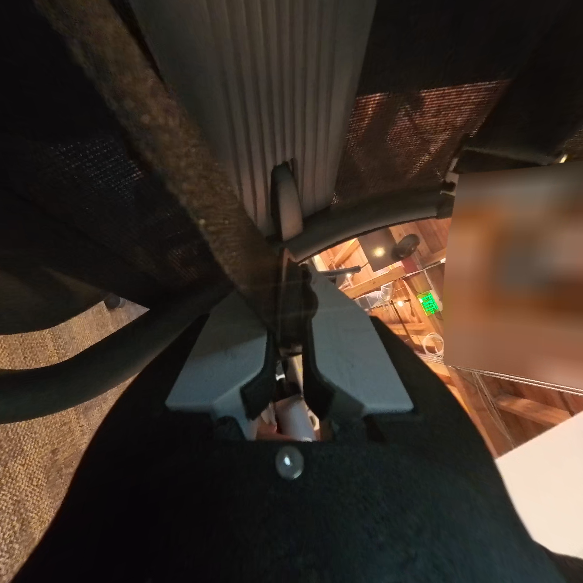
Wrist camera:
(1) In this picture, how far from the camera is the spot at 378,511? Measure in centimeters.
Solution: 4.3 cm.
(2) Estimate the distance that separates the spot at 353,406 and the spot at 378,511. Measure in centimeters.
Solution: 2.3 cm.
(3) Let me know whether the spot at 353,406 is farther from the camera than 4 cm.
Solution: Yes.
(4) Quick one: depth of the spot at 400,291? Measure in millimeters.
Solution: 4914 mm.
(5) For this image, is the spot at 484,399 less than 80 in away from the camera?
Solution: No.
